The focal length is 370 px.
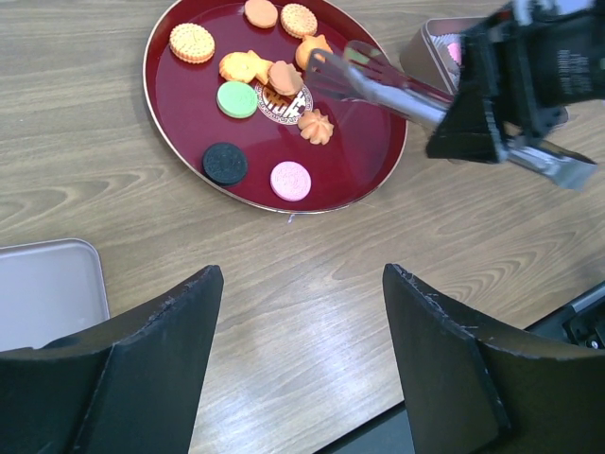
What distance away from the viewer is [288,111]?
0.420 metres

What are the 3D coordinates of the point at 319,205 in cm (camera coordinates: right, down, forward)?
(1.4, -2.6, 39.3)

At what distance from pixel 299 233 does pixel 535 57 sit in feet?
0.800

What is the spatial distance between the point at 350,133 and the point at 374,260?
154 millimetres

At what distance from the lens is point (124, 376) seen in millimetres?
70

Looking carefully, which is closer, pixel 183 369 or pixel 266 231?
pixel 183 369

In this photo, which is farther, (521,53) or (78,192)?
(78,192)

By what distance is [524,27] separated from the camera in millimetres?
236

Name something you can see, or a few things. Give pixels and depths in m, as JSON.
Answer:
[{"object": "pale grey rectangular tray", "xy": [43, 288], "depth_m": 0.296}, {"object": "big round dark-red plate", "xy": [350, 161], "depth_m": 0.429}, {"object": "cookies", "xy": [237, 99], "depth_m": 0.397}]

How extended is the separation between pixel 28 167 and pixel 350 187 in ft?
1.011

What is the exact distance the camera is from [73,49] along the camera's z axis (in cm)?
36.4

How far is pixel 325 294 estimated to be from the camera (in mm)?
373

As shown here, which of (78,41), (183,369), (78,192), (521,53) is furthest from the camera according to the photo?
(78,41)

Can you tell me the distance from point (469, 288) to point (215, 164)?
12.65 inches

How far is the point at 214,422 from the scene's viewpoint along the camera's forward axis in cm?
30.9

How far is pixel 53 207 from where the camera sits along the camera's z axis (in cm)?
31.8

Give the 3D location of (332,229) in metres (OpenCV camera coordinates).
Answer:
(0.028, -0.001, 0.398)

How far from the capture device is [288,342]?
347mm
